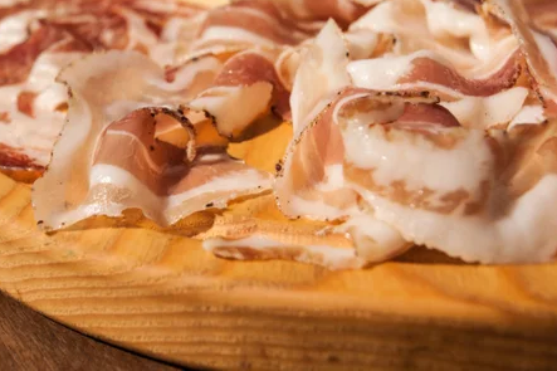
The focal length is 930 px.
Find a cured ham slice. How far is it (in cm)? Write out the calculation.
Position in the image: (133, 147)
Endpoints: (58, 140), (269, 177)
Size in the image = sqrt((269 - 58)^2 + (177 - 140)^2) = 214 px
Real size: about 5.8 cm
Distance from the camera = focal length * real size / size in the image = 930 * 5.8 / 214 = 25.2 cm
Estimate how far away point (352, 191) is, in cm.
23.3
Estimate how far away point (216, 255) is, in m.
0.227
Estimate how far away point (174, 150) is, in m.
0.261
